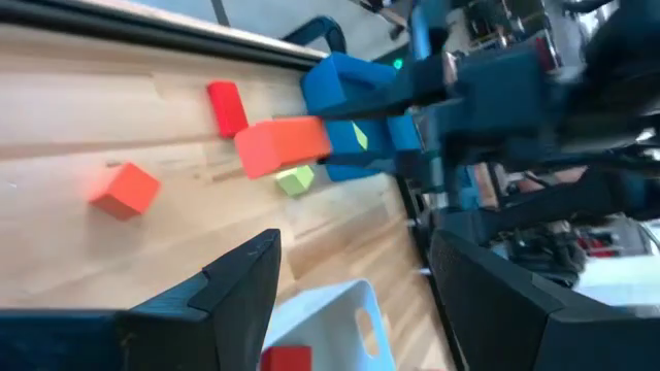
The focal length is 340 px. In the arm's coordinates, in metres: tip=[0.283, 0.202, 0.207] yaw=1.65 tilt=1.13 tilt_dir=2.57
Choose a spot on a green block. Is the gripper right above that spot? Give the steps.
Green block: at (294, 178)
Where the gripper would land: (93, 301)
Error right in the picture ≈ 0.165 m
Error up in the picture ≈ 0.158 m
Picture right, in the arm's axes = (cos(yaw), sin(yaw)) = (cos(1.65), sin(1.65)) = (-0.079, 0.997)
Picture up, in the arm's axes = (-sin(yaw), cos(yaw)) = (-0.997, -0.079)
Move = error right × picture right + error up × picture up = 0.165 × (-0.079, 0.997) + 0.158 × (-0.997, -0.079) = (-0.171, 0.152) m
New position = tip + move = (0.283, 0.202) + (-0.171, 0.152) = (0.112, 0.354) m
Length of the move = √((-0.171)² + 0.152²) = 0.229 m
Lined up (within 0.02 m)? 0.229 ≥ 0.02, so no
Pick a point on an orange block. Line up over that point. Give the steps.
Orange block: at (281, 143)
Where the gripper would land: (93, 301)
Error right in the picture ≈ 0.031 m
Error up in the picture ≈ 0.089 m
Picture right, in the arm's axes = (cos(yaw), sin(yaw)) = (cos(1.65), sin(1.65)) = (-0.079, 0.997)
Picture up, in the arm's axes = (-sin(yaw), cos(yaw)) = (-0.997, -0.079)
Move = error right × picture right + error up × picture up = 0.031 × (-0.079, 0.997) + 0.089 × (-0.997, -0.079) = (-0.091, 0.024) m
New position = tip + move = (0.283, 0.202) + (-0.091, 0.024) = (0.192, 0.226) m
Length of the move = √((-0.091)² + 0.024²) = 0.094 m
Lined up before moving (within 0.02 m)? 0.094 ≥ 0.02, so no
